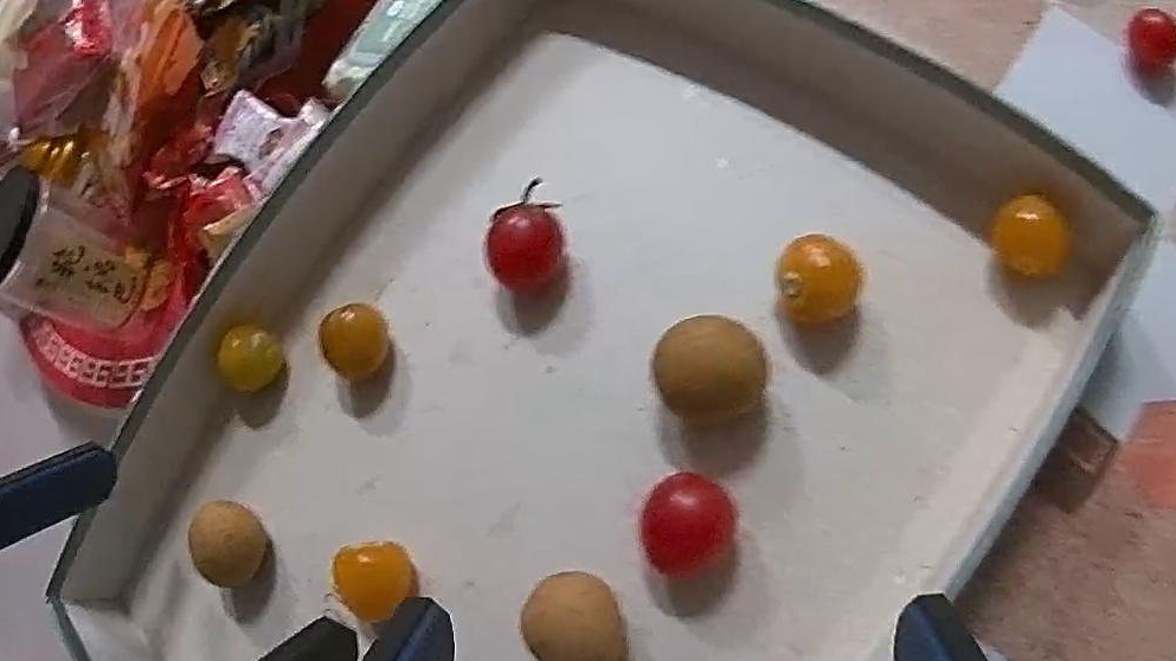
To reach the red tomato at pixel (686, 522) in this image, which way should the brown fruit at pixel (705, 367) go vertically? Answer: down
Is the red tomato at pixel (686, 522) located up or down from the tray at pixel (699, 116), as seen in the picture? Answer: down
Is the red tomato at pixel (686, 522) too wide for the robot's fingers, which open to 4 centimetres? Answer: no
Is the measured width of the brown fruit at pixel (705, 367) below 5 centimetres? Answer: yes
